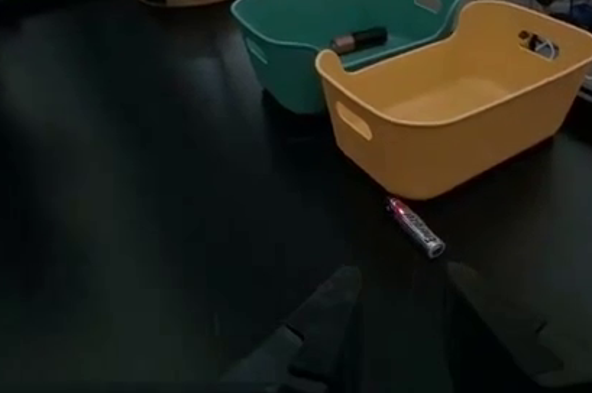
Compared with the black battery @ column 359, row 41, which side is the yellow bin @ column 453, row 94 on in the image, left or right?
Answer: right
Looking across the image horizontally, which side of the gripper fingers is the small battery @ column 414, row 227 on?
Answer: right
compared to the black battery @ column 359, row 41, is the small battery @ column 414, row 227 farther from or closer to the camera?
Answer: closer
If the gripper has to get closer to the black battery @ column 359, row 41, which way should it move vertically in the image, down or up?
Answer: up
